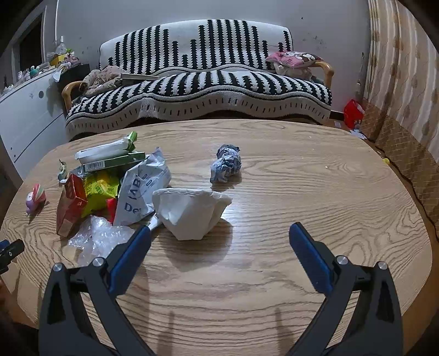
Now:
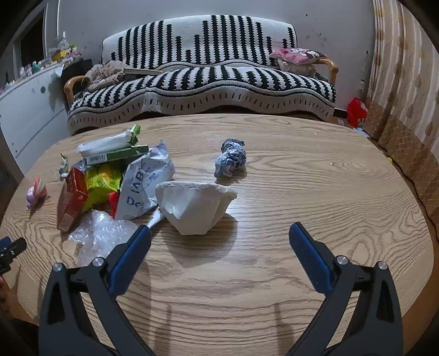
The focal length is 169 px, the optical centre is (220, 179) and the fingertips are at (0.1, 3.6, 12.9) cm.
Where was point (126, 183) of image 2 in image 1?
[123, 189]
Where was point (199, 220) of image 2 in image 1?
[194, 225]
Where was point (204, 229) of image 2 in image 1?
[200, 235]
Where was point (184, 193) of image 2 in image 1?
[180, 199]
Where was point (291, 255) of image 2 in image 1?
[286, 259]
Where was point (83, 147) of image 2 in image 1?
[81, 154]
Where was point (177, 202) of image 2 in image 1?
[173, 208]
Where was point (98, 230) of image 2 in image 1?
[97, 236]
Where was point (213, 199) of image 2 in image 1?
[208, 205]
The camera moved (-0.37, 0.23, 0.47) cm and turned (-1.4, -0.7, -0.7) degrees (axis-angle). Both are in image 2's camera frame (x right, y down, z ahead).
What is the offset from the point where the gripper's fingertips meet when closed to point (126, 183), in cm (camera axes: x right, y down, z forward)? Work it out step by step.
Same point in image 1: (123, 189)
Lens distortion: too large to triangulate
Estimated depth ≈ 17.8 cm
Right of the camera ≈ -11.2 cm
Down from the camera ≈ 0.4 cm
Offset = (right, down, depth) − fingertips = (-11.2, 0.4, 17.8) − (0.1, 3.6, 12.9) = (-11.3, -3.2, 4.9) cm
Is that point where the fingertips would close? no
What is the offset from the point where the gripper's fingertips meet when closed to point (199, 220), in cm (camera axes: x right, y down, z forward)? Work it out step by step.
Same point in image 1: (194, 225)
Lens distortion: small
Corrected for the turn = (194, 225) rotated by (1.4, 0.7, 0.7) degrees = (196, 220)
Disparity in x = 196 − 199 = -3 px, too small to triangulate
Estimated depth ≈ 16.3 cm
Right of the camera = (x − centre x) × depth / focal length = (199 − 220) × 16.3 / 169 = -2.0 cm
Down from the camera = (y − centre y) × depth / focal length = (220 − 179) × 16.3 / 169 = 4.0 cm
Offset = (right, down, depth) − fingertips = (-2.0, 4.0, 16.3) − (0.1, 3.6, 12.9) = (-2.1, 0.4, 3.4) cm
Is that point where the fingertips would close? no
